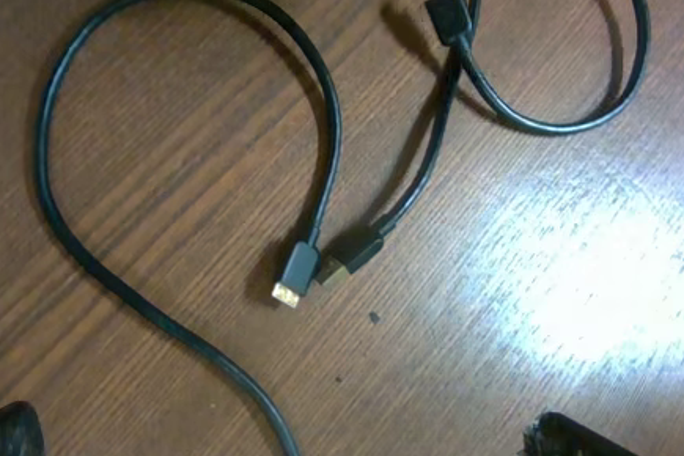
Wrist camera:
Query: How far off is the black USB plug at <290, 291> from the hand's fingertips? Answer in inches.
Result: 4.6
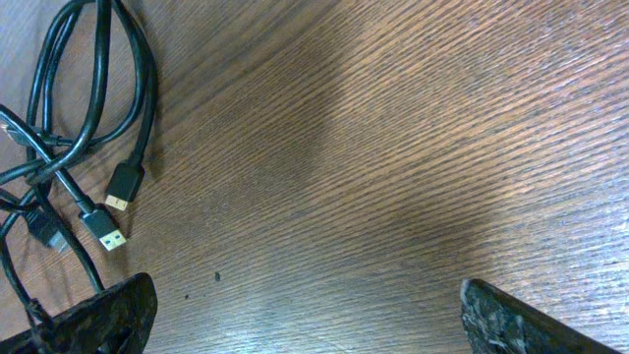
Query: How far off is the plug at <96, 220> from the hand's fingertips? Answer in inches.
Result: 7.1
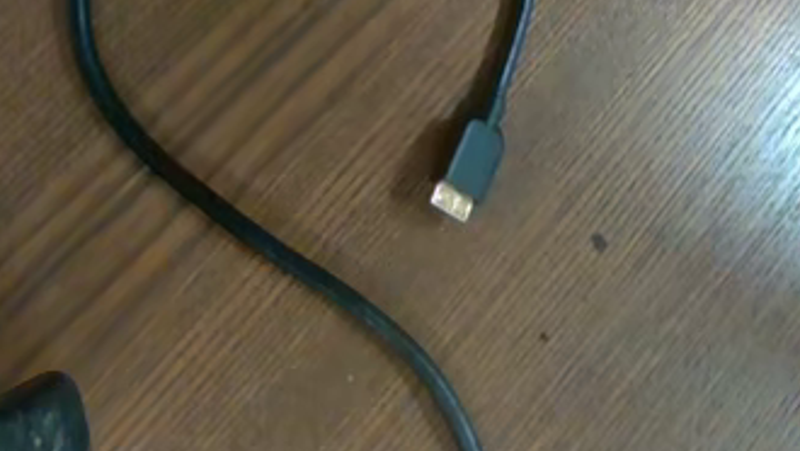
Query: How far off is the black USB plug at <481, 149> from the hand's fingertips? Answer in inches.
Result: 4.8
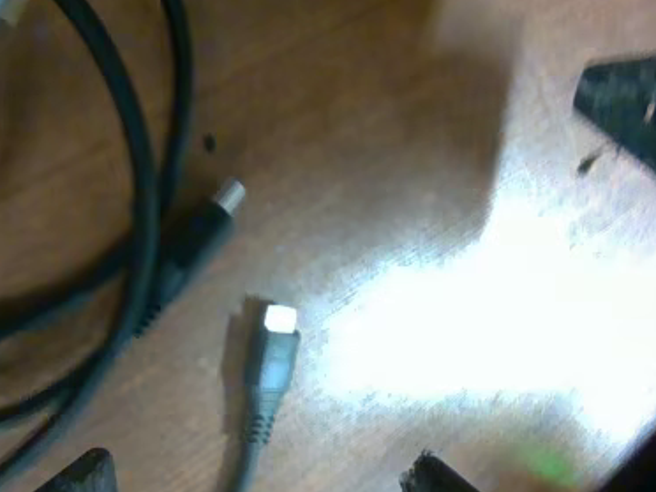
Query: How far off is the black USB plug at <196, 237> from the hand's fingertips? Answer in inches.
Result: 3.7
